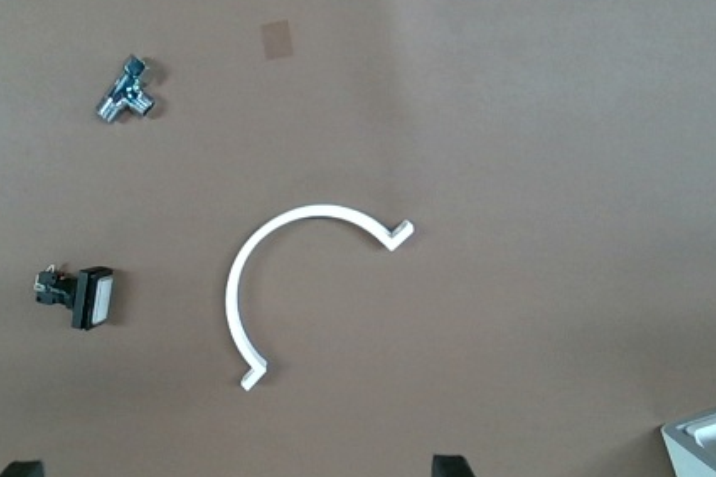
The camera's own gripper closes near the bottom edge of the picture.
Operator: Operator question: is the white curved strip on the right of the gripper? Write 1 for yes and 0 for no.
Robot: 1
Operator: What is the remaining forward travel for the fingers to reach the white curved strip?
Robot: Approximately 39.3 centimetres
